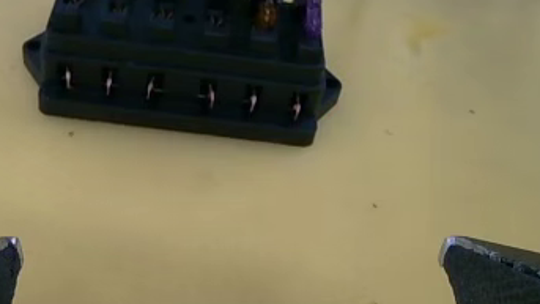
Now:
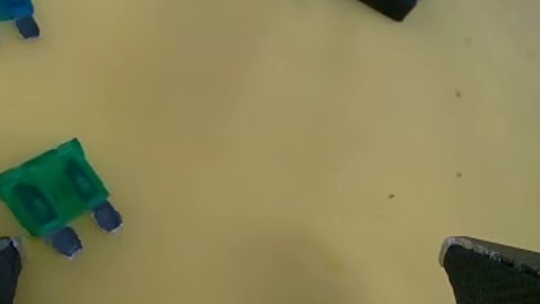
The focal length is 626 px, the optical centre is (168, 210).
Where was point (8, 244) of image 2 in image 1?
on the gripper
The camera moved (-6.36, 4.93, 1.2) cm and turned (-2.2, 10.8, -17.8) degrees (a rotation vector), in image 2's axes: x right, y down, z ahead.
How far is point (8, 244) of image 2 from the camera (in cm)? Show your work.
Match in image 1: it moves with the camera, so can't triangulate
Depth ≈ 9.8 cm
